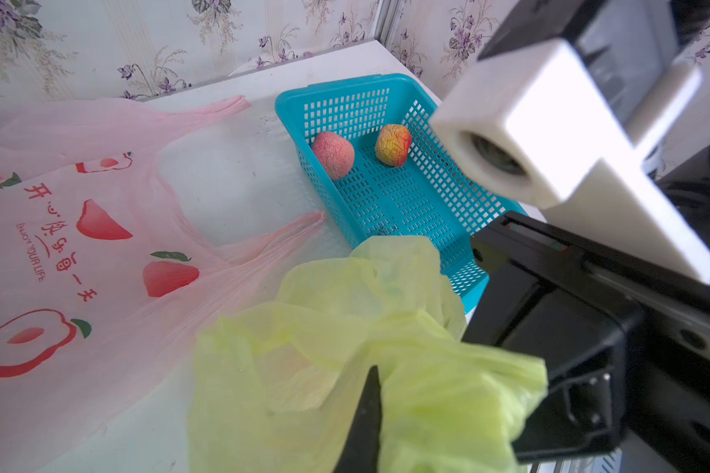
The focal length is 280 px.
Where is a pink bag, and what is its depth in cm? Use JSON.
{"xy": [112, 281], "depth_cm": 30.2}
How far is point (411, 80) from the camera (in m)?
0.500
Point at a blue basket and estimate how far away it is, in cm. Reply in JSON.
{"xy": [422, 198], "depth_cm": 50.9}
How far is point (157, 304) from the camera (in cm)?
30.7
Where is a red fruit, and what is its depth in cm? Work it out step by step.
Location: (167, 276)
Endpoints: (163, 260), (176, 289)
Apparent size = sqrt((176 - 163)^2 + (289 - 260)^2) = 32 px
Physical size ≈ 3.7 cm
Distance from the camera = focal length * physical size / apparent size = 280 * 3.7 / 32 = 32.4 cm
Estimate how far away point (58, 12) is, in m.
0.323
